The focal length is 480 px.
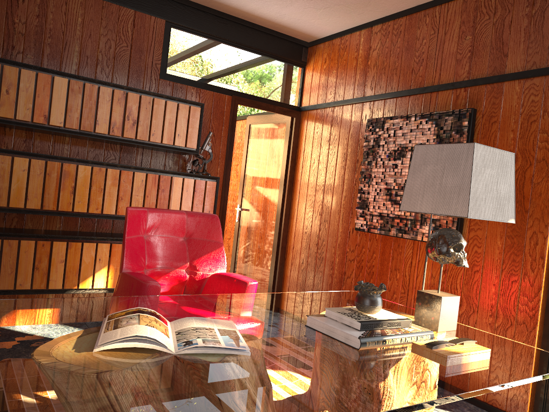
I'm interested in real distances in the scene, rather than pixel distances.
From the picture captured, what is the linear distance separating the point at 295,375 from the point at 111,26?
3.13 m

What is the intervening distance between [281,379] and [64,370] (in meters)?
0.52

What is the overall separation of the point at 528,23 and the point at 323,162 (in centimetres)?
189

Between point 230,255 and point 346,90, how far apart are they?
2350 millimetres

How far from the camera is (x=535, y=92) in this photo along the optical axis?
2.68 m

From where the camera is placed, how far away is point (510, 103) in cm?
280

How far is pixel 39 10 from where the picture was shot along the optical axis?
3.22m

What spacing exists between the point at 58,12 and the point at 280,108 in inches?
76.2

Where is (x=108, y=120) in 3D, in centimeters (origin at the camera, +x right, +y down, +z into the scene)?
(-112, -58, 322)

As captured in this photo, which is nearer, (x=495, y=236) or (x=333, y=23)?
(x=495, y=236)

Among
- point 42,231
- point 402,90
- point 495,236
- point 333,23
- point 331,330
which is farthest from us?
point 333,23

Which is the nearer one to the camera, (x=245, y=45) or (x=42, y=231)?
(x=42, y=231)

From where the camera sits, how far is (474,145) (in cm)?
172

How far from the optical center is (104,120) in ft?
10.5

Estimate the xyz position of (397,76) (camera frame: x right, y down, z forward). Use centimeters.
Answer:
(91, -97, 355)

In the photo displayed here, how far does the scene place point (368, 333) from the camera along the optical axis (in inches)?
62.2

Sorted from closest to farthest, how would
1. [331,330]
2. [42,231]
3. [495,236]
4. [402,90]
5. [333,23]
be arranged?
1. [331,330]
2. [495,236]
3. [42,231]
4. [402,90]
5. [333,23]

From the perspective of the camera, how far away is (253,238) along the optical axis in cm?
480

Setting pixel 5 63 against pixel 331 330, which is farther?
pixel 5 63

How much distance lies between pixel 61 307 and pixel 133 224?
92 cm

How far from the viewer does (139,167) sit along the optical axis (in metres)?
3.38

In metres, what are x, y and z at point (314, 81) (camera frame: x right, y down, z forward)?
(0.37, -1.14, 4.37)

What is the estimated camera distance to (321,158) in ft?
13.8
